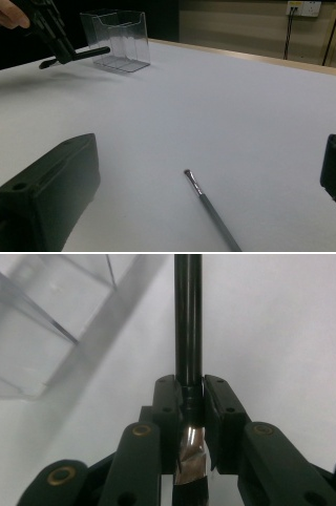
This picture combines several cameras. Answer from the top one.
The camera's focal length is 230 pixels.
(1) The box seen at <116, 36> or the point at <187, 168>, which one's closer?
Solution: The point at <187, 168>.
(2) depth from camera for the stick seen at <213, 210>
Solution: 0.181 m.
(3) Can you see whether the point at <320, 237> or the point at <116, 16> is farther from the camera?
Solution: The point at <116, 16>.
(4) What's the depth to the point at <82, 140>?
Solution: 0.082 m.
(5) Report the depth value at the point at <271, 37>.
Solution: 1.381 m.
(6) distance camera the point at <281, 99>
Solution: 0.320 m.
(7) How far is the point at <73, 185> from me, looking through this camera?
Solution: 0.072 m.
